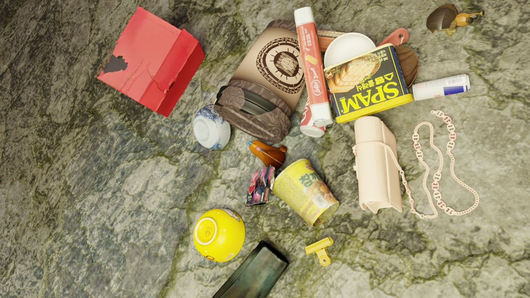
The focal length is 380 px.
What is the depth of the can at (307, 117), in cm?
80.6
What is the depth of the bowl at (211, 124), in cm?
91.3
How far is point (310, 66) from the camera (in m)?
0.72
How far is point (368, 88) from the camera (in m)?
0.66
